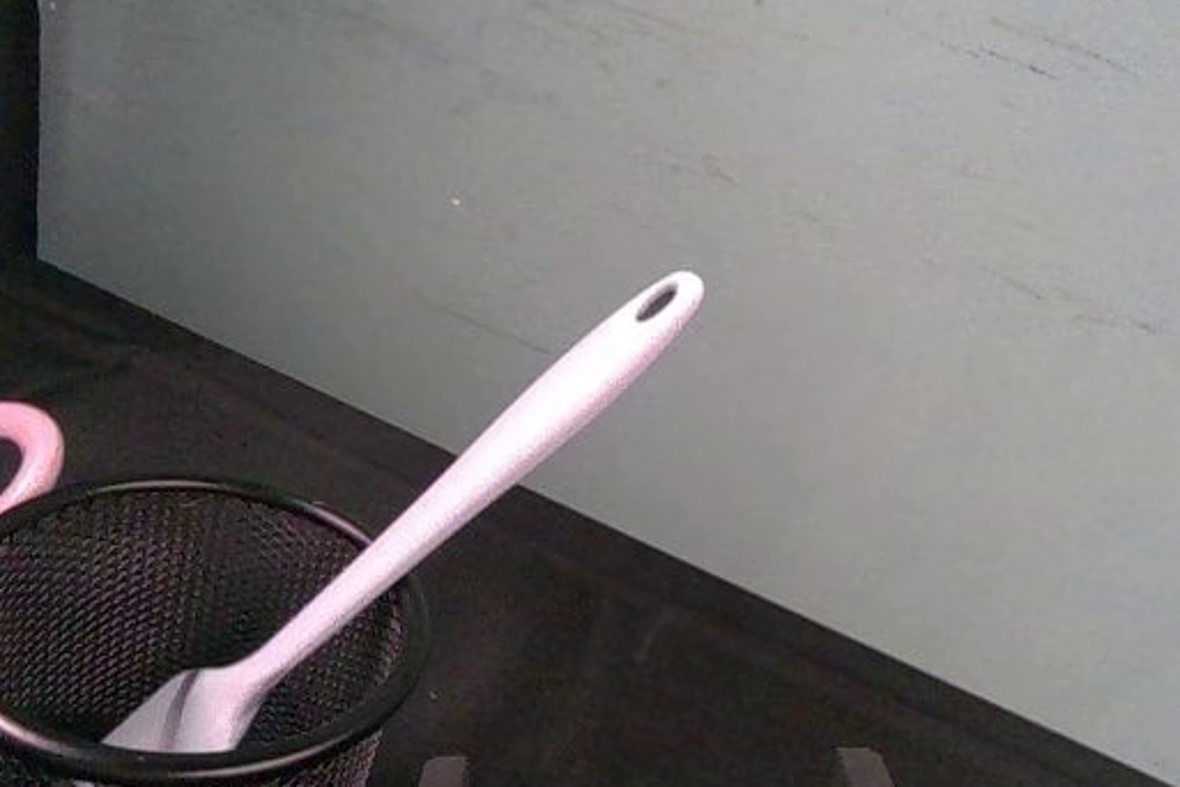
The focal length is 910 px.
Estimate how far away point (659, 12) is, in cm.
64.5
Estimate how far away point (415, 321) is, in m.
0.796
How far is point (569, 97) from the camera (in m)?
0.687
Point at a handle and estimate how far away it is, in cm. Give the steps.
Pixel: (624, 344)
Edges: (240, 697), (698, 277)
Apparent size = √((698 - 240)² + (697 - 277)²) = 621 px
True size ≈ 13.6 cm
Distance from the camera = focal length · true size / apparent size = 910 · 13.6 / 621 = 19.9 cm
